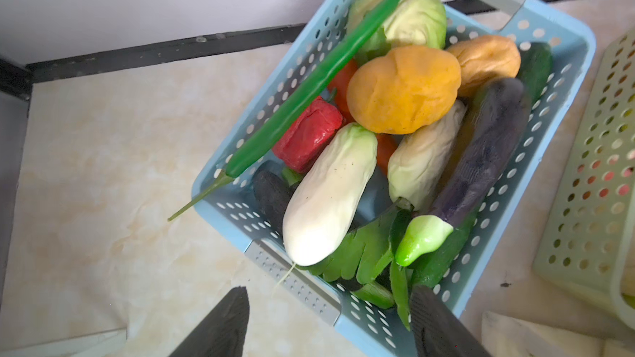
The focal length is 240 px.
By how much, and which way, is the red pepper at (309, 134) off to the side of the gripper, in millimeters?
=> It comes to 13 millimeters left.
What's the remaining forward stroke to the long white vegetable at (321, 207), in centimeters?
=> About 8.6 centimeters, forward only.
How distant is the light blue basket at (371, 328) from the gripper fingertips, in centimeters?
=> It's 10.4 centimeters.
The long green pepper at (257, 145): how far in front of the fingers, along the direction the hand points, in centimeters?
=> 11.5 centimeters or so.
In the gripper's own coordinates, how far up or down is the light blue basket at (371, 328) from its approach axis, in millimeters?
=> The up/down move of the end effector in its own frame that lines it up with the light blue basket at (371, 328) is 89 millimeters down.
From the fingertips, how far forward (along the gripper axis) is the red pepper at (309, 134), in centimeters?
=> Approx. 14.4 centimeters.
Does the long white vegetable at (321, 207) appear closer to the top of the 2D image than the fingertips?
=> Yes.
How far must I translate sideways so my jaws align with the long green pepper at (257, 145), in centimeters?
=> For the long green pepper at (257, 145): 5.3 centimeters left.
